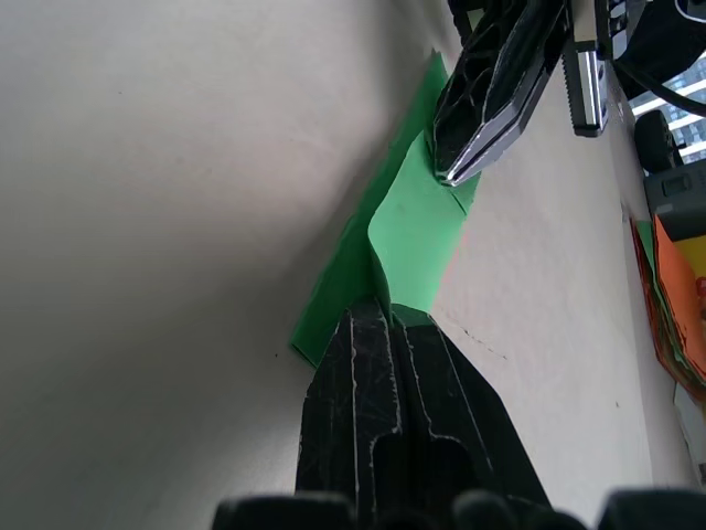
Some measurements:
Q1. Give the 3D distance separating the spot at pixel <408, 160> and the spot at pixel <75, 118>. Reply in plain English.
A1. Approximately 9.0 cm.

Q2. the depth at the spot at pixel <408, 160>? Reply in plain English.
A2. The spot at pixel <408, 160> sits about 13.3 cm away.

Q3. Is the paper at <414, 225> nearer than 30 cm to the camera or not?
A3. Yes.

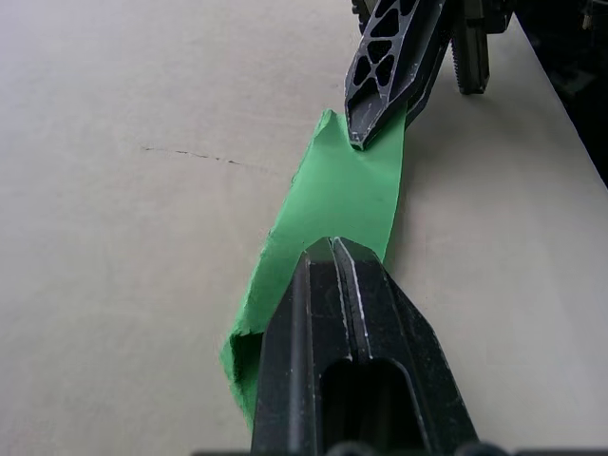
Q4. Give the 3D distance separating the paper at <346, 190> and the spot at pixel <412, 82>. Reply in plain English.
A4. Approximately 4.8 cm.

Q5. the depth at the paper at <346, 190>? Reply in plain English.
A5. The paper at <346, 190> sits about 12.6 cm away.

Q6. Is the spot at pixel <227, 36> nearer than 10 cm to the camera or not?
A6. No.

